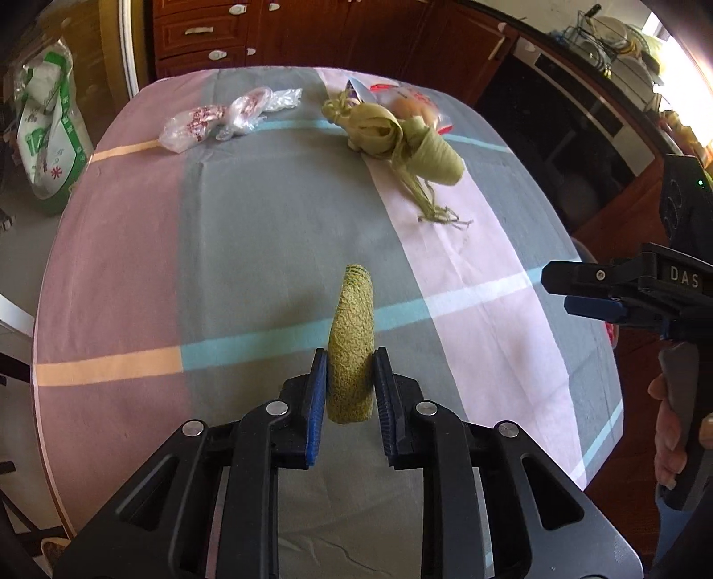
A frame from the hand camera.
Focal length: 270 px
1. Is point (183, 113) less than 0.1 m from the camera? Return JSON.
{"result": false}
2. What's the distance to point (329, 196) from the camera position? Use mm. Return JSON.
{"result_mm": 202}
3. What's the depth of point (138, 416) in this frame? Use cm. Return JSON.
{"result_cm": 10.7}
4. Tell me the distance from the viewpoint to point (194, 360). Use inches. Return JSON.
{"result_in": 5.1}
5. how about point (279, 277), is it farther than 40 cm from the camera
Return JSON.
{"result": false}
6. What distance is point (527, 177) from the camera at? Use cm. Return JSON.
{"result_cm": 32.4}
